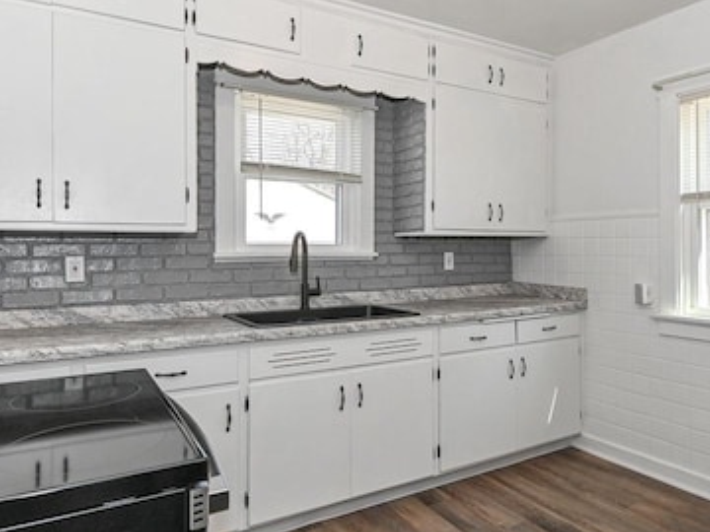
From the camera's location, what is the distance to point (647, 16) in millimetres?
2985

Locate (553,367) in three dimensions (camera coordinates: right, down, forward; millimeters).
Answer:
(1181, 598, 3400)

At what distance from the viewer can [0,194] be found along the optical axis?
2315mm

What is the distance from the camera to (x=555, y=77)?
144 inches

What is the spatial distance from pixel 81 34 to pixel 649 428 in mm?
3342

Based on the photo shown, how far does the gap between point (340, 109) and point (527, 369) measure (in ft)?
6.02

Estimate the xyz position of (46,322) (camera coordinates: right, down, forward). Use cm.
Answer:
(-130, 23, 266)

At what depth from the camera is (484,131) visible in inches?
135

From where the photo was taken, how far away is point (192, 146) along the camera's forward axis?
2.64m

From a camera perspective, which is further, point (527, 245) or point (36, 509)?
point (527, 245)

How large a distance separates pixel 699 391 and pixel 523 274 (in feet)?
4.42

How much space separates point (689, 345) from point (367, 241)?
72.4 inches

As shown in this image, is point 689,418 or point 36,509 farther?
point 689,418

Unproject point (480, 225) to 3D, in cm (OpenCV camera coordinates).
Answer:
(76, -24, 343)

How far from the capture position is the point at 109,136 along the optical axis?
8.13ft

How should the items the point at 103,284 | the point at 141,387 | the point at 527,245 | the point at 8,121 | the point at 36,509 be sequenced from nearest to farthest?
the point at 36,509 → the point at 141,387 → the point at 8,121 → the point at 103,284 → the point at 527,245

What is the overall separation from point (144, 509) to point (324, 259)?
7.62 ft

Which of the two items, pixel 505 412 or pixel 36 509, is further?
pixel 505 412

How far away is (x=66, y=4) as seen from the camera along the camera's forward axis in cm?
238

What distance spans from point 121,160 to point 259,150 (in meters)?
0.83

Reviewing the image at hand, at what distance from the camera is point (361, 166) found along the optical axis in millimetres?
3460

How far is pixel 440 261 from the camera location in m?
3.76

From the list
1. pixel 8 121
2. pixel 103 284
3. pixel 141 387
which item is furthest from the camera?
pixel 103 284
